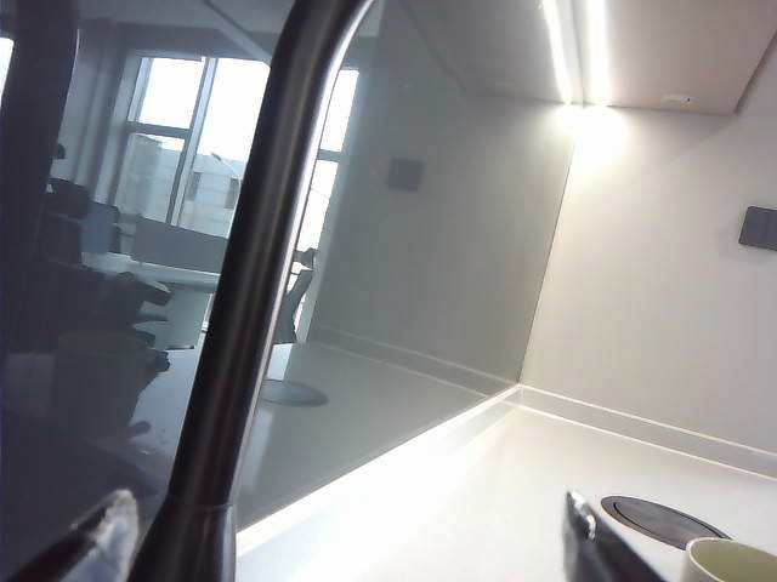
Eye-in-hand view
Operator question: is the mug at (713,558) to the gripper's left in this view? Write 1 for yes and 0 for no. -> 0
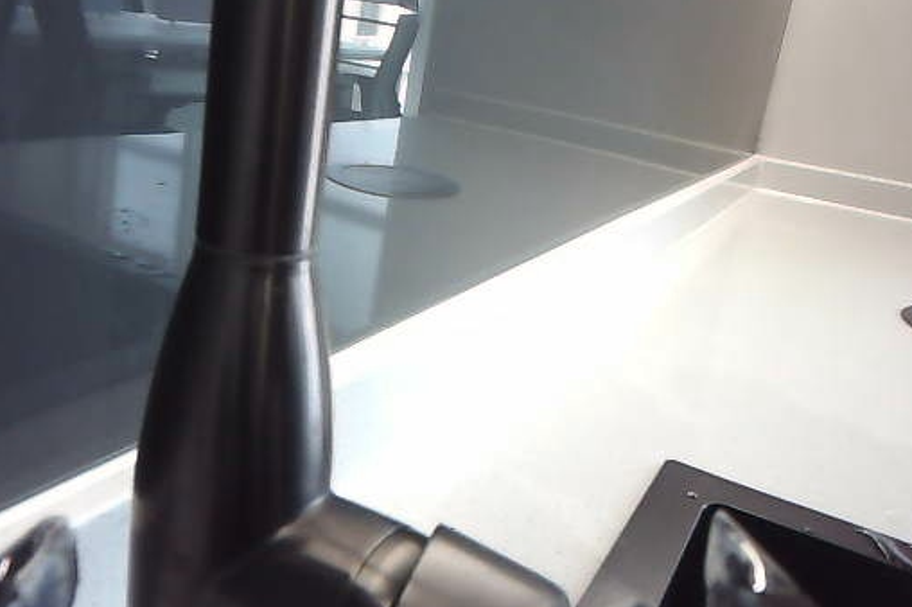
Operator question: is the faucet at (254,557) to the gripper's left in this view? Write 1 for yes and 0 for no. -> 1
